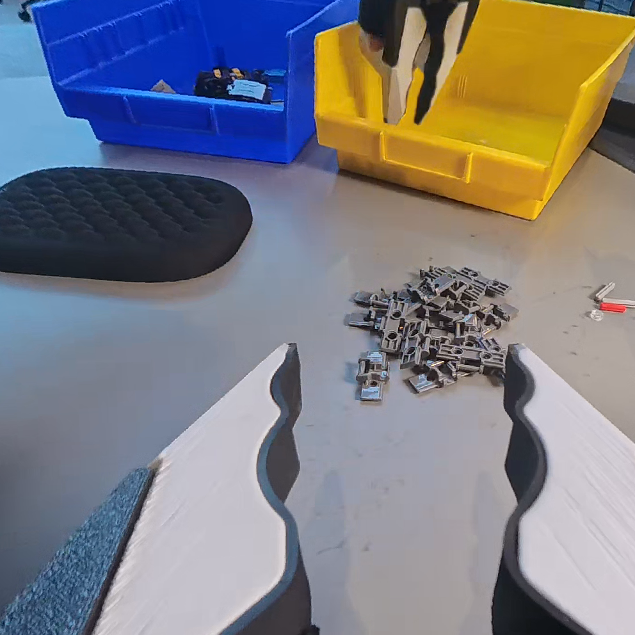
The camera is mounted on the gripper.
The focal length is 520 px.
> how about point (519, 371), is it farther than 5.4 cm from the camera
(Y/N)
Y
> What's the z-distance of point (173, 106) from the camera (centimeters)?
49 cm
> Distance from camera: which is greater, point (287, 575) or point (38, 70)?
point (38, 70)
